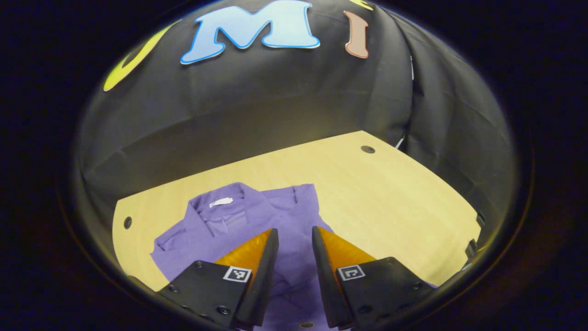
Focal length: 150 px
1. Between the wooden bench at <367, 193> and the purple shirt at <239, 230>, which is at greater depth? Tell me briefly.
The wooden bench is the more distant one.
2. What is the distance between the camera and pixel <316, 243>? Roughly is fine. Tell me briefly.
Its depth is about 11 centimetres.
3. Which one is less deep in the scene, pixel <191, 254> or pixel <305, 89>? Tell me briefly.
Pixel <191, 254>, I think.
4. Find the distance between the wooden bench at <367, 193> and the purple shirt at <239, 230>. Roughly is fine. Tell me briefly.
Straight line: 29 centimetres.
5. Is the camera closer to pixel <311, 254> than to pixel <414, 205>? Write 1 for yes and 0 for no.
1
6. Could you estimate how far pixel <287, 238> is from the camera? Roughly is fine. Tell me briefly.
Roughly 21 centimetres.
7. Let me know the depth of pixel <305, 244>. Roughly is fine. Tell me briefly.
I'd say 20 centimetres.
